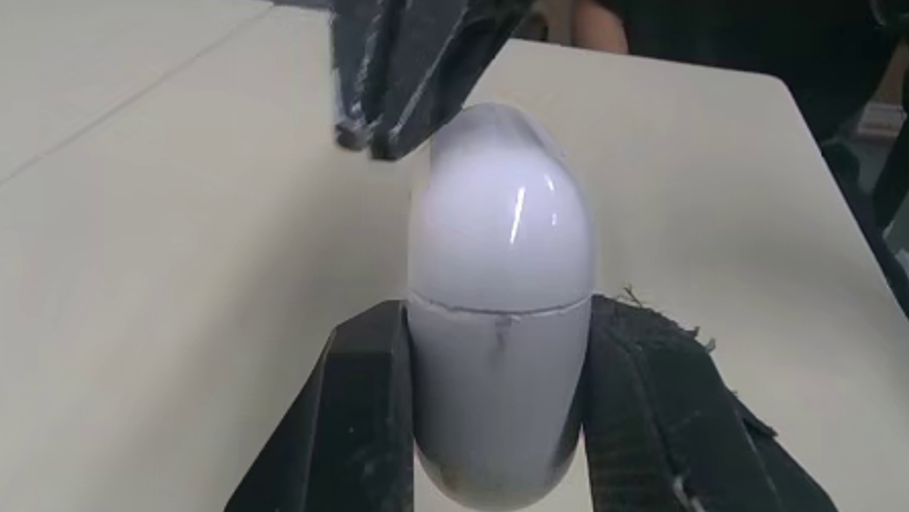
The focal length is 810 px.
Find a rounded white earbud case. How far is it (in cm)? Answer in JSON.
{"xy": [500, 233], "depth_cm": 7.9}
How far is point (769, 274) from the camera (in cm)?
35.3
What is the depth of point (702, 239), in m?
0.373
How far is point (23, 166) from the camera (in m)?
0.361
